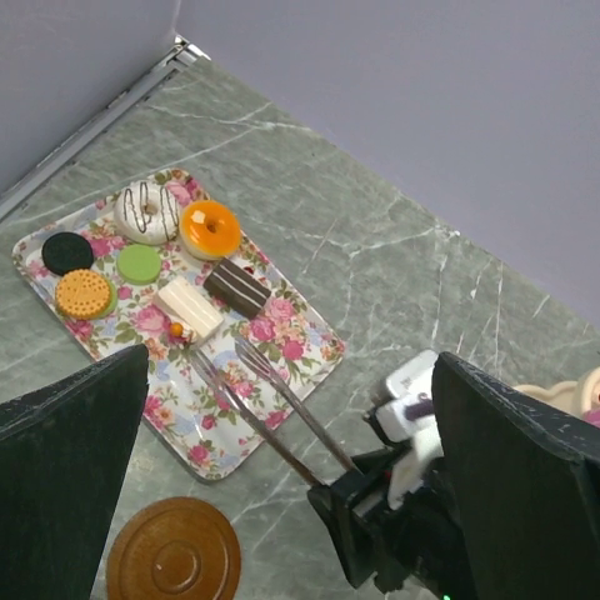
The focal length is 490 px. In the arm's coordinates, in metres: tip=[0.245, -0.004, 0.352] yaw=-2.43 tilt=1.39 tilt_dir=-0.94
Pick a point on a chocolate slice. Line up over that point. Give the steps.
Chocolate slice: at (230, 284)
Going straight down, the gripper lands at: (139, 491)
Error right in the picture ≈ 0.053 m
Error up in the picture ≈ 0.205 m
Picture right, in the arm's axes = (cos(yaw), sin(yaw)) = (cos(-2.43), sin(-2.43)) = (-0.757, -0.653)
Picture up, in the arm's axes = (-sin(yaw), cos(yaw)) = (0.653, -0.757)
Move = error right · picture right + error up · picture up = 0.053 · (-0.757, -0.653) + 0.205 · (0.653, -0.757) = (0.094, -0.190) m
Target = tip + move = (0.245, -0.004) + (0.094, -0.190) = (0.339, -0.194) m
Distance to move = √(0.094² + (-0.190)²) = 0.212 m
Already lined up (within 0.02 m)? 0.212 ≥ 0.02, so no
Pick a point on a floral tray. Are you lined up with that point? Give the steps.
Floral tray: at (198, 424)
Going straight down, the gripper lands at: (139, 491)
Error right in the picture ≈ 0.043 m
Error up in the picture ≈ 0.063 m
Picture right, in the arm's axes = (cos(yaw), sin(yaw)) = (cos(-2.43), sin(-2.43)) = (-0.757, -0.653)
Picture up, in the arm's axes = (-sin(yaw), cos(yaw)) = (0.653, -0.757)
Move = error right · picture right + error up · picture up = 0.043 · (-0.757, -0.653) + 0.063 · (0.653, -0.757) = (0.009, -0.076) m
Target = tip + move = (0.245, -0.004) + (0.009, -0.076) = (0.254, -0.080) m
Distance to move = √(0.009² + (-0.076)²) = 0.077 m
Lined up (within 0.02 m)? 0.077 ≥ 0.02, so no
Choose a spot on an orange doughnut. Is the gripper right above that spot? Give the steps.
Orange doughnut: at (208, 224)
Going straight down, the gripper lands at: (139, 491)
Error right in the picture ≈ 0.020 m
Error up in the picture ≈ 0.268 m
Picture right, in the arm's axes = (cos(yaw), sin(yaw)) = (cos(-2.43), sin(-2.43)) = (-0.757, -0.653)
Picture up, in the arm's axes = (-sin(yaw), cos(yaw)) = (0.653, -0.757)
Move = error right · picture right + error up · picture up = 0.020 · (-0.757, -0.653) + 0.268 · (0.653, -0.757) = (0.160, -0.216) m
Target = tip + move = (0.245, -0.004) + (0.160, -0.216) = (0.405, -0.220) m
Distance to move = √(0.160² + (-0.216)²) = 0.269 m
Lined up (within 0.02 m)? 0.269 ≥ 0.02, so no
